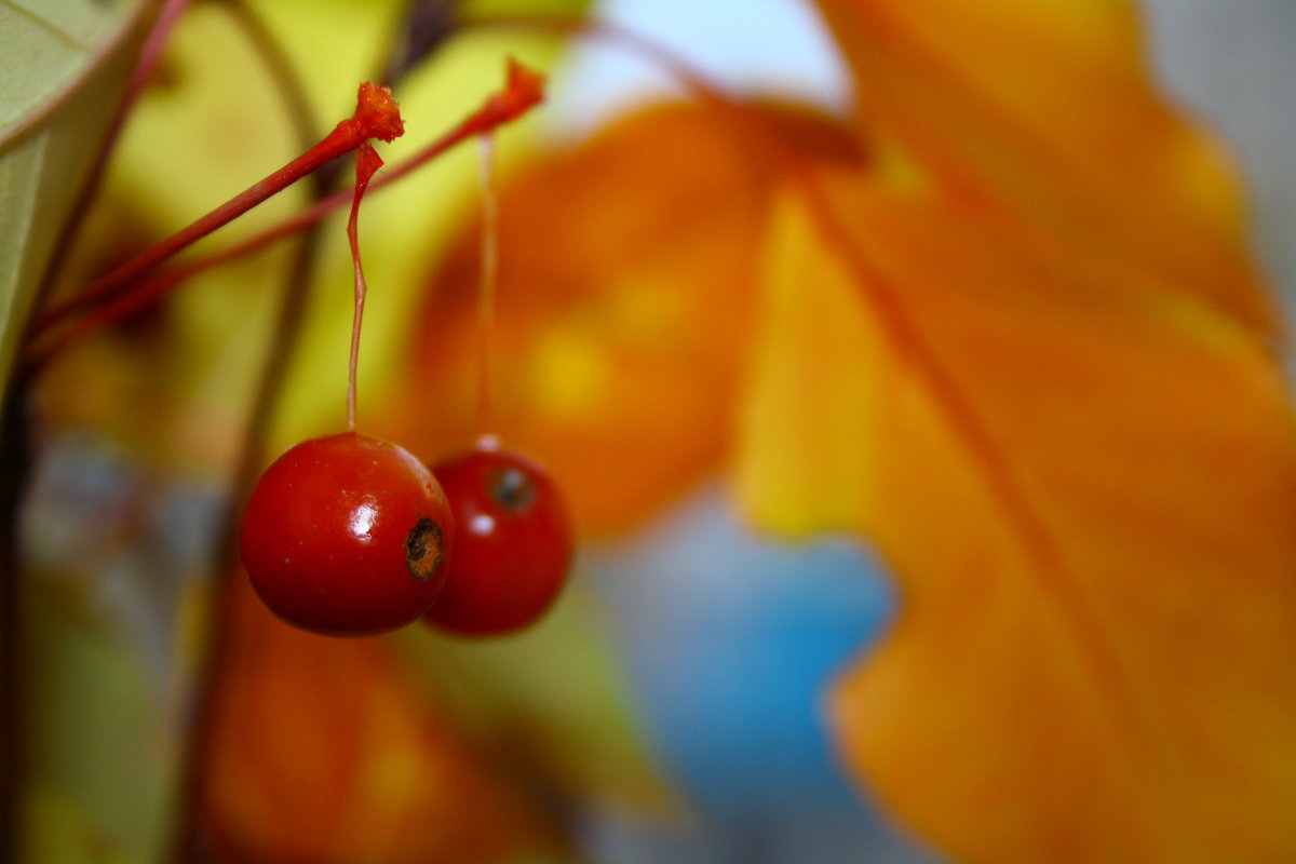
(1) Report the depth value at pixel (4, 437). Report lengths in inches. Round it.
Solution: 3 inches
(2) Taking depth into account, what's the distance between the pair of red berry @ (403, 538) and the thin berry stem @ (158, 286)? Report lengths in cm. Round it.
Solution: 2 centimetres
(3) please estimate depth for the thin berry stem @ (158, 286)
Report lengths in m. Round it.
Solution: 0.07 metres
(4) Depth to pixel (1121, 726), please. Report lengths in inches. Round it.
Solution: 4 inches
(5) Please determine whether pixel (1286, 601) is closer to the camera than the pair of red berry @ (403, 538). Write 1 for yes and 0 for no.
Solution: 0
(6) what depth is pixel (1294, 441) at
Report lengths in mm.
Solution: 108 millimetres
